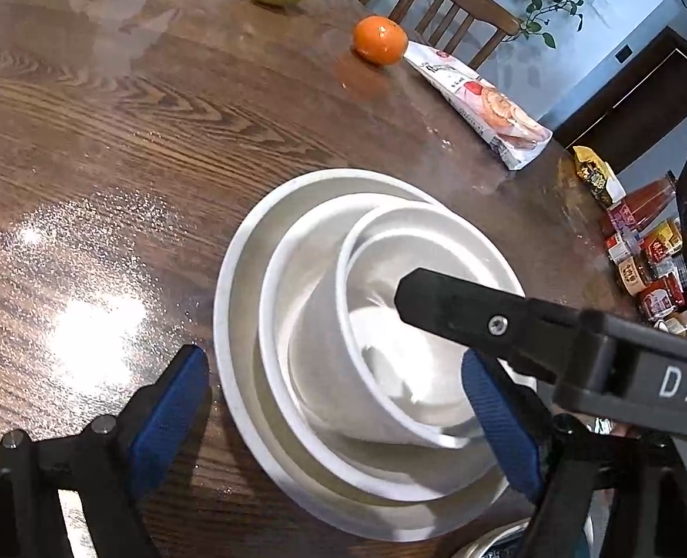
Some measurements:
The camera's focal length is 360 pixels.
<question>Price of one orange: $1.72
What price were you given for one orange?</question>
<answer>$1.72</answer>
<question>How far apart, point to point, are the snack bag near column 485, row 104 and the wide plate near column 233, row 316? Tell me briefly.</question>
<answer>About 386 millimeters, straight-line.</answer>
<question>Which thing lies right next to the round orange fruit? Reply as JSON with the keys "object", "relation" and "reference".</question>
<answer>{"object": "long white package", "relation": "next to", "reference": "round orange fruit"}</answer>
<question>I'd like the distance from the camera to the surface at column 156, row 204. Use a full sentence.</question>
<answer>The camera is 153 millimeters from the surface at column 156, row 204.</answer>
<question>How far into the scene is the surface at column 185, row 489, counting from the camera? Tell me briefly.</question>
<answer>109 millimeters or so.</answer>
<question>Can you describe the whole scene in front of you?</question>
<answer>I'm looking down at a shiny dark wooden table with a stack of white dishes between my gripper fingers. Farther back are an orange fruit and a long white package, with a group of colorful jars and packets off to the right. A wooden chair, a bit of green plant and a pale blue wall are in the background.</answer>
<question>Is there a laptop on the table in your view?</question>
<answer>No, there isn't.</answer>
